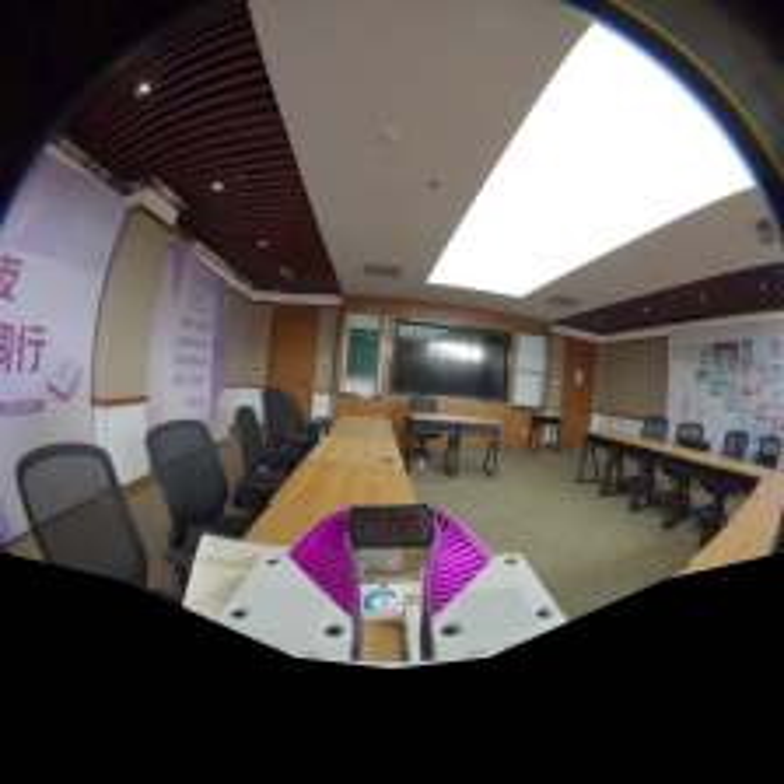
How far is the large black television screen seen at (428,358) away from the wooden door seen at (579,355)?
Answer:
351.8 cm
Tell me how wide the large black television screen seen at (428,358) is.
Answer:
122.7 cm
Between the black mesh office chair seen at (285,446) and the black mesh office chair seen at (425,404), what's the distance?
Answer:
288.8 cm
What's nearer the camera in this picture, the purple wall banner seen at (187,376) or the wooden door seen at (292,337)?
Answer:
The purple wall banner
